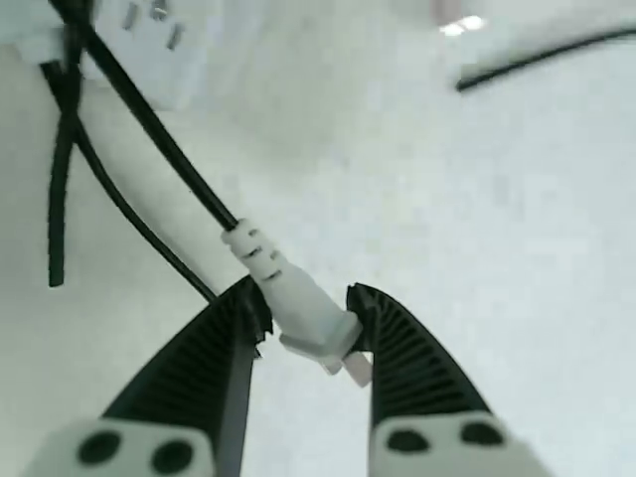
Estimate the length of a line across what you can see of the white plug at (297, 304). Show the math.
True span ≈ 1.5 cm
Edges: (279, 326), (316, 284)
Apparent span = √((316 − 279)² + (326 − 284)²) = 56 px
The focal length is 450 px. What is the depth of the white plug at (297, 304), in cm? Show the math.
Depth = focal length × true span / apparent span = 450 × 1.5 / 56 = 12.1 cm
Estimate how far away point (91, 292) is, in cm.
17.4
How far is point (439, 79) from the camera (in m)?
0.15
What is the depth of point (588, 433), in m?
0.20
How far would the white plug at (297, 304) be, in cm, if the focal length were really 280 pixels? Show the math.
Depth = focal length × true span / apparent span = 280 × 1.5 / 56 = 7.5 cm
